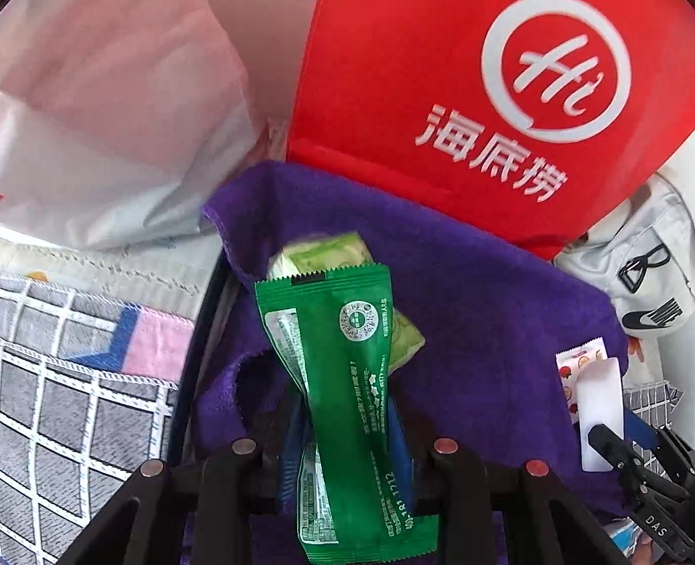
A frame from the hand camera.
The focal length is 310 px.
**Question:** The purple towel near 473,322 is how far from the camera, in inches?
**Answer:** 7.7

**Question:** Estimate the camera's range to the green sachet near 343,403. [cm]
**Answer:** 9.5

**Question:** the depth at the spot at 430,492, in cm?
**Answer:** 6.1

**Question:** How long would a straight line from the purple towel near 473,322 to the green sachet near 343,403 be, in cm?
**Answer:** 13.5

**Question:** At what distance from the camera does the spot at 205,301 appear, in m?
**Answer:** 0.125

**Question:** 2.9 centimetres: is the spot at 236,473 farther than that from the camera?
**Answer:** Yep

